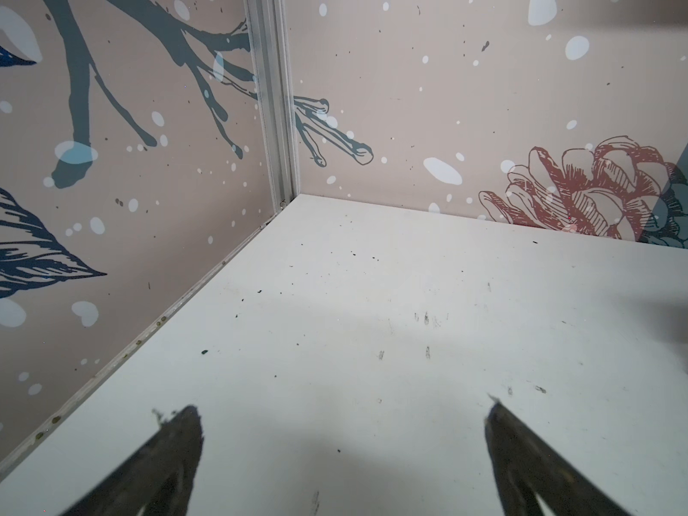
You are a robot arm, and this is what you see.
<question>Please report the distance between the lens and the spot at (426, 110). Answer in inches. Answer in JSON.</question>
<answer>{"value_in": 16.7}</answer>
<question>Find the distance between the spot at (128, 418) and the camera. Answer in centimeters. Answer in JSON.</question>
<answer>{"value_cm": 20.7}</answer>
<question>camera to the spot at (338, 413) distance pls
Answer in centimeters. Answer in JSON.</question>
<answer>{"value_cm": 20.9}</answer>
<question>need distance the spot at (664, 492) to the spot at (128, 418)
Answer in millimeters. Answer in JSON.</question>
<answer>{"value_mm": 343}</answer>
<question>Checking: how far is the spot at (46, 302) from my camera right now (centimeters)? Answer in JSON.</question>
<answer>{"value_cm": 24.0}</answer>
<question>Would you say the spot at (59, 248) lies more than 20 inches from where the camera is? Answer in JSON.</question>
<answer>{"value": false}</answer>
